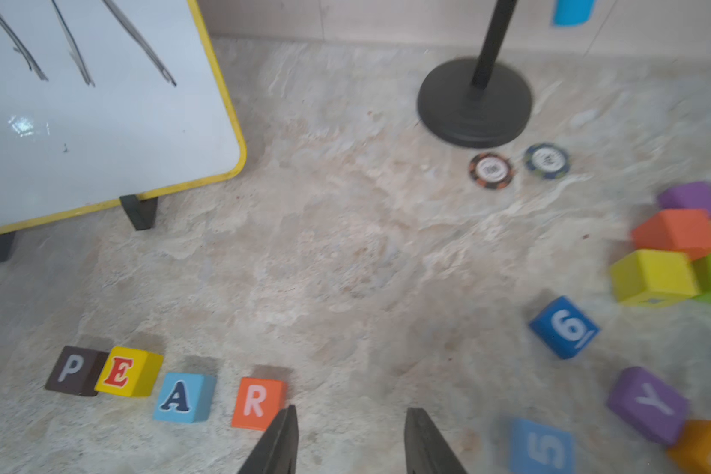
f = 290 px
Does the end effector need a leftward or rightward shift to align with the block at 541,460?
Right.
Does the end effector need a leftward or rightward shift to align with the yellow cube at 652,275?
Right.
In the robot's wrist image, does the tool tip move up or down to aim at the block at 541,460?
Move the hand down.
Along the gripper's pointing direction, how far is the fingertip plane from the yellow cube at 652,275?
0.110m forward.
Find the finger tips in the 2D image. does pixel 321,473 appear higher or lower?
Pixel 321,473 is lower in the 2D image.
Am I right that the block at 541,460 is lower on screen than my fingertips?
Yes.
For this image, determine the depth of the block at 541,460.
Its depth is about 0.171m.
